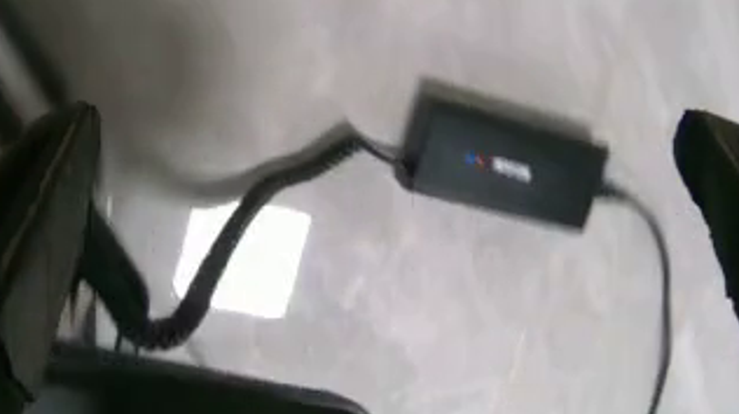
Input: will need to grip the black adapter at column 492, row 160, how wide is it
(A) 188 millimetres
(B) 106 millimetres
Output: B
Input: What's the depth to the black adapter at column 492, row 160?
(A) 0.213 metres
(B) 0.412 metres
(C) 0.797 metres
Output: C
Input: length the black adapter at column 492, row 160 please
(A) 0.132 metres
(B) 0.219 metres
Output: B
